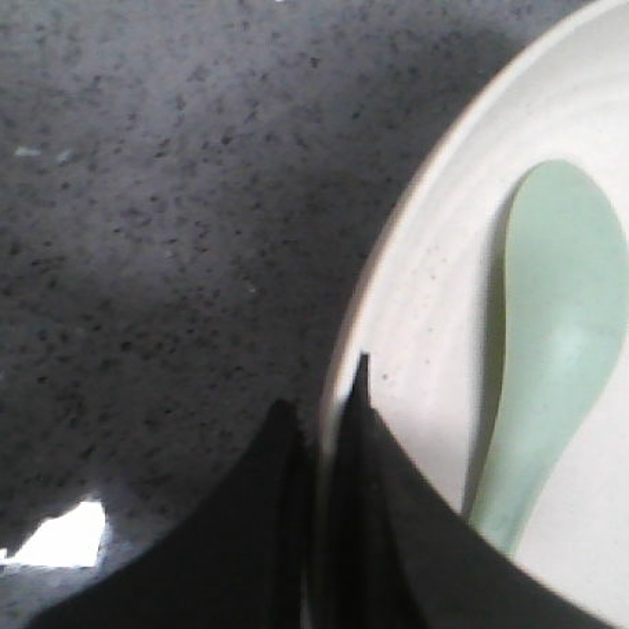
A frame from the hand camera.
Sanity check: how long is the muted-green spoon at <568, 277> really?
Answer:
9 cm
